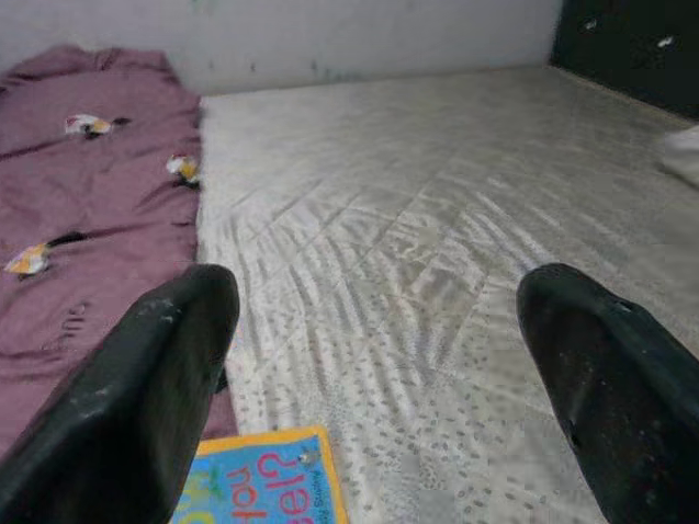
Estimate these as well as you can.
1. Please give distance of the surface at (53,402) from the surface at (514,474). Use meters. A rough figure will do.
0.45 m
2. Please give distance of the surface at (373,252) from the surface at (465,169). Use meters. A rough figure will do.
0.35 m
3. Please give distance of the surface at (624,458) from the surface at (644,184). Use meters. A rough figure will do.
0.98 m
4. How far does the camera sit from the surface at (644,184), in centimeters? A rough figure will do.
87 cm
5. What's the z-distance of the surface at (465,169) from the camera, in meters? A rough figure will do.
0.91 m
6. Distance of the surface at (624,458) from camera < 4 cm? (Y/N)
N
